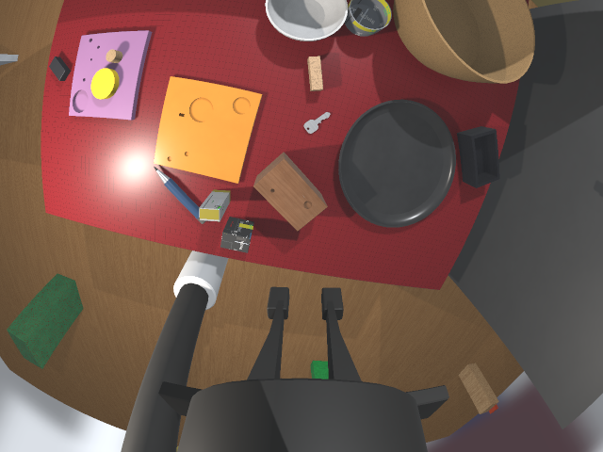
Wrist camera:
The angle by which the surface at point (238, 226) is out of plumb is 0 degrees.
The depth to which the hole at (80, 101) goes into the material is 0.8 centimeters.
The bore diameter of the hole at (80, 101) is 4.2 centimeters.
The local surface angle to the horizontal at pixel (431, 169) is 0 degrees.
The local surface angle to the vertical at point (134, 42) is 90 degrees.
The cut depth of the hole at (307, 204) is 0.3 centimeters.
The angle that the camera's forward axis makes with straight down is 25 degrees.
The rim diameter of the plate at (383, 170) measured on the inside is 21.4 centimeters.
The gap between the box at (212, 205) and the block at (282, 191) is 5.1 centimeters.
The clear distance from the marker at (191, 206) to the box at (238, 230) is 3.5 centimeters.
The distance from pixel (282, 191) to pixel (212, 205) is 9.9 centimeters.
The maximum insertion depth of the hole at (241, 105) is 0.3 centimeters.
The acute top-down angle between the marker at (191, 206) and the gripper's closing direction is 51 degrees.
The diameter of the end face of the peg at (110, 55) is 2.1 centimeters.
